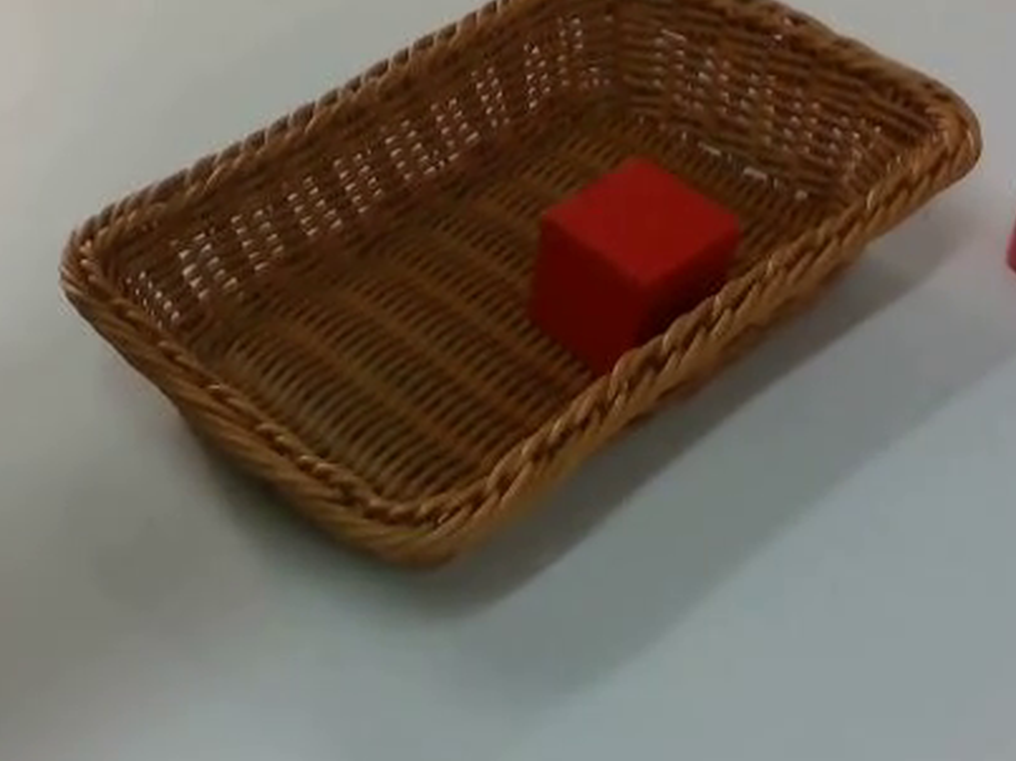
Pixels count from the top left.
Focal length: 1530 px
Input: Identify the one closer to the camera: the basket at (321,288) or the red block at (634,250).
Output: the red block
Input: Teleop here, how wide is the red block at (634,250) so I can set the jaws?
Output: about 7 cm
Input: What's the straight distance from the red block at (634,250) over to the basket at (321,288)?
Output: about 13 cm
